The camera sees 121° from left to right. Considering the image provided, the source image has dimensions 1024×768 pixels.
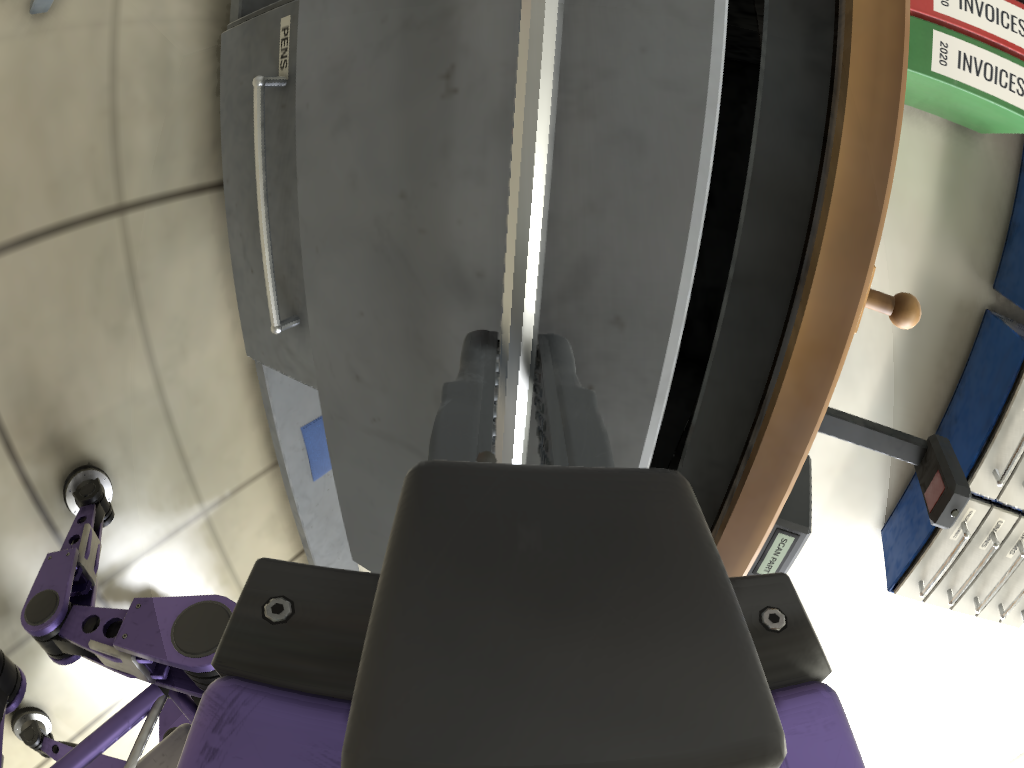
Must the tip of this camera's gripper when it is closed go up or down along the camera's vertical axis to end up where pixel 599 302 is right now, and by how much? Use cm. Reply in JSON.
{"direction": "up", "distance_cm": 1.9}

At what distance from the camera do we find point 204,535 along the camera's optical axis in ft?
2.69

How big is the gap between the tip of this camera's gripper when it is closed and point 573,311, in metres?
0.03

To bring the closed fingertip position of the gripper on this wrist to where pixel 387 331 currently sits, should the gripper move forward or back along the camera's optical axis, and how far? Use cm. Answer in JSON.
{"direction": "forward", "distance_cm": 6.1}

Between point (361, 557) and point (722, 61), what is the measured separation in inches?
14.79

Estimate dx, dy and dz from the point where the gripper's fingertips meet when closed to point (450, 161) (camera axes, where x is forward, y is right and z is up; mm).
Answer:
(6, -25, 76)

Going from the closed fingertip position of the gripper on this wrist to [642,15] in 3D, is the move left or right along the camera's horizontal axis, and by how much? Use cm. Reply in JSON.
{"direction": "right", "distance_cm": 4.0}

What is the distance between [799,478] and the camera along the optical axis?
768 millimetres

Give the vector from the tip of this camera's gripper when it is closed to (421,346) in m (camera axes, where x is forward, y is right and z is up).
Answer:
(0.053, -0.043, 0.007)

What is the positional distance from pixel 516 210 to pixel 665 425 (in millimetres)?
454

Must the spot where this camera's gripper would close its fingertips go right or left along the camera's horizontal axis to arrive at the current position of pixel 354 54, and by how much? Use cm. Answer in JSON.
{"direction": "left", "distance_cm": 7.1}

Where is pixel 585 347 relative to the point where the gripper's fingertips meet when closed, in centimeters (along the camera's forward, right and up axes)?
(1.1, 2.6, 0.3)

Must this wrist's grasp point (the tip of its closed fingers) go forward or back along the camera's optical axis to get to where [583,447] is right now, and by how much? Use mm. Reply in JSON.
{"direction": "back", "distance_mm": 61}

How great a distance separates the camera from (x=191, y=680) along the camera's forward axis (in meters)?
0.35

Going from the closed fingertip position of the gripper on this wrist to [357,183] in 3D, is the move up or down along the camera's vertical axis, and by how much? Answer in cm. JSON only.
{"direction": "up", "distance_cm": 8.1}

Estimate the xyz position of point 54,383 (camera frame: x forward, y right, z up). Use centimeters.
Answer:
(49.2, -67.5, 0.1)

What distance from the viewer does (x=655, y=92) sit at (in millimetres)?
128

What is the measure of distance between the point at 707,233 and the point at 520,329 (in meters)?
0.57

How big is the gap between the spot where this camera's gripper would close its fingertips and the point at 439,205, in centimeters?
7.1

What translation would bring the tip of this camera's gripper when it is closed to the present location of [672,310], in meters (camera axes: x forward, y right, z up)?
(-0.011, 0.053, 0.014)
